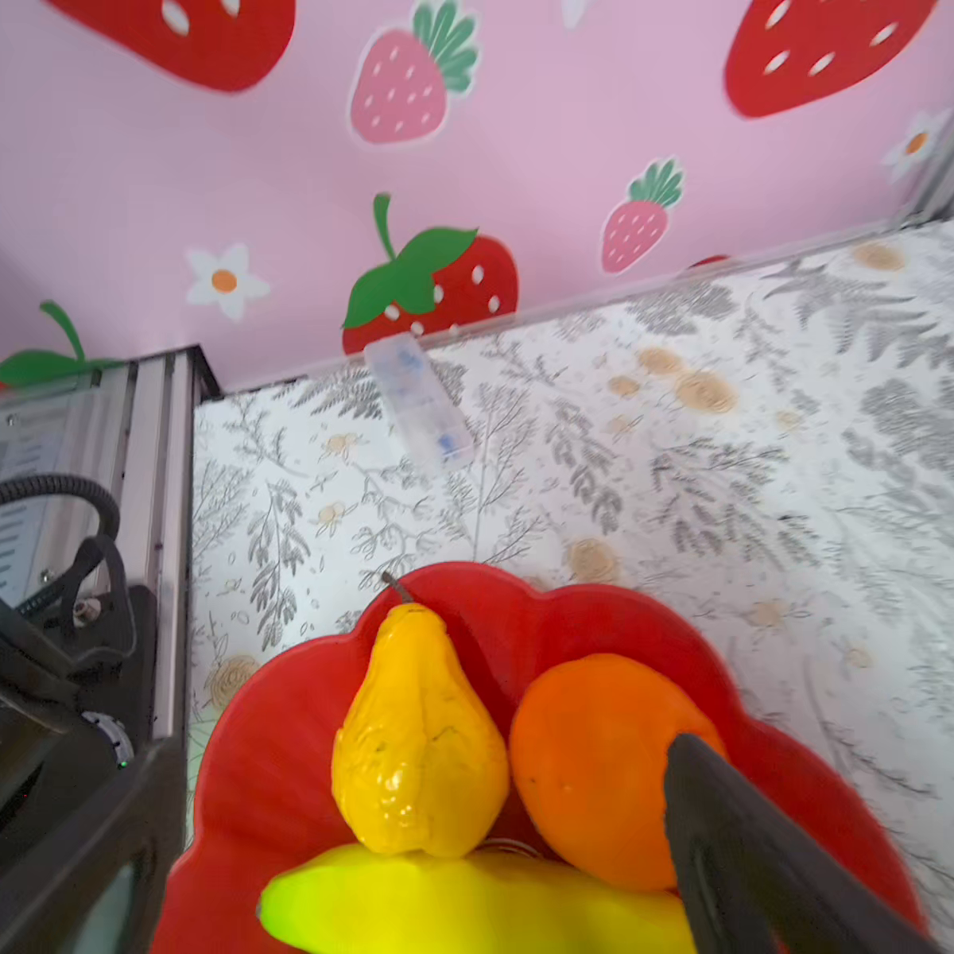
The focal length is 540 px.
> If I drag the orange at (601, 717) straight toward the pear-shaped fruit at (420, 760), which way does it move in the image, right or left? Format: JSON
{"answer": "left"}
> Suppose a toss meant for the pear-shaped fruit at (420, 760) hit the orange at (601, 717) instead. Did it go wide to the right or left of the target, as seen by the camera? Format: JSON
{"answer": "right"}
